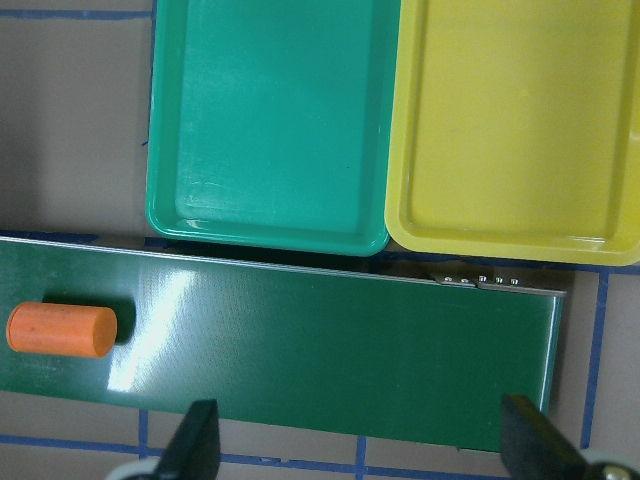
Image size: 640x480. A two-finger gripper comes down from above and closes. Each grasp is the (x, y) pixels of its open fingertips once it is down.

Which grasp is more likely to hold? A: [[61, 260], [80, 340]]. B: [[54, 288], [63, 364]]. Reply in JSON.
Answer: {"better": "B", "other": "finger_hits_object"}

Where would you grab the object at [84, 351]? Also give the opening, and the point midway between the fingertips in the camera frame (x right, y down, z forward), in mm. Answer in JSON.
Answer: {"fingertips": [[65, 291], [66, 361]], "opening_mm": 67, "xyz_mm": [-242, 82, 438]}

